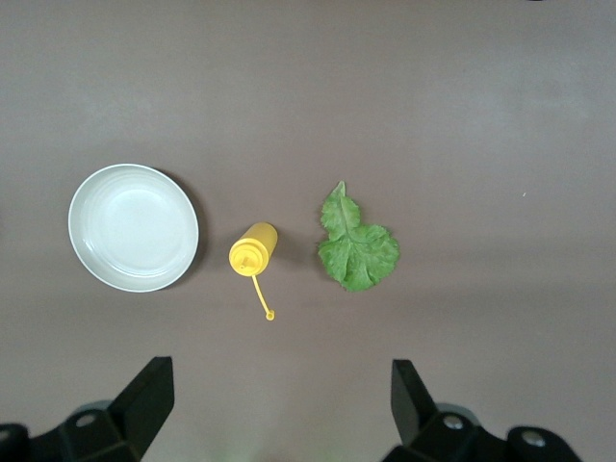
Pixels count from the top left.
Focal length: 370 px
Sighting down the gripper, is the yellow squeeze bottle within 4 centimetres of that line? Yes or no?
no
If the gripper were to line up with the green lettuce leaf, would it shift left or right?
right
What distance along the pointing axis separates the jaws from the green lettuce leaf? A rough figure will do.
approx. 41 centimetres
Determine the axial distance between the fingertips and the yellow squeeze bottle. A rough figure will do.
approx. 28 centimetres
